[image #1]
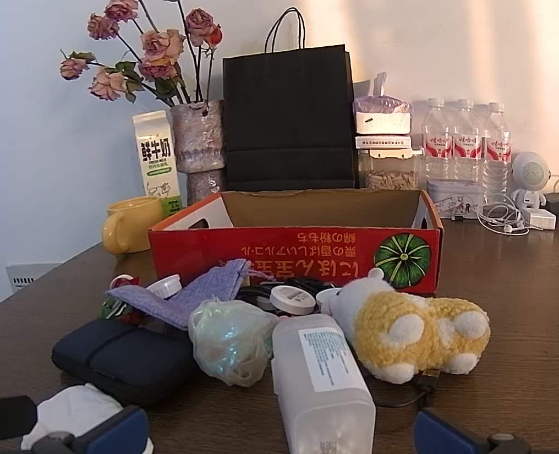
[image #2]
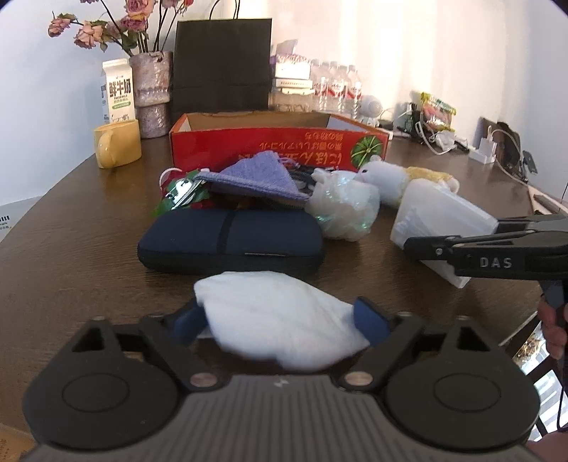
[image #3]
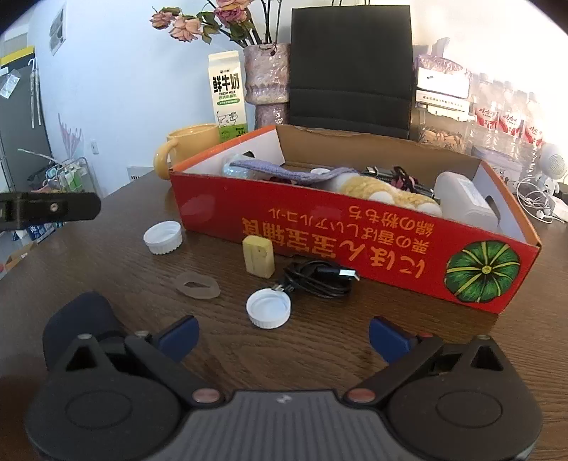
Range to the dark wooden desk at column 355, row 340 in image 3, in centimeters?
Approximately 16.2 centimetres

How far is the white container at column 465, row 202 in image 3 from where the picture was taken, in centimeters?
Approximately 17.9 centimetres

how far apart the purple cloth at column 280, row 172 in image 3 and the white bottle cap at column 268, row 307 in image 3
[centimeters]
Approximately 11.5 centimetres

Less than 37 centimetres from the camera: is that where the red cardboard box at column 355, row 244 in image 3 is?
Yes

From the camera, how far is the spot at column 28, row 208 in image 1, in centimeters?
Approximately 118.0 centimetres

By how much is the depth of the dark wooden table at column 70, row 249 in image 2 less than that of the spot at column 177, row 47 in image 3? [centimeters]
42.2 centimetres

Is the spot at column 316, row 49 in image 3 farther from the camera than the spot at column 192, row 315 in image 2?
Yes

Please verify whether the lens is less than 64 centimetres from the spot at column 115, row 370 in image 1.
Yes

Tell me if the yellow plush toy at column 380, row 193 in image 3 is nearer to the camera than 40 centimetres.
Yes

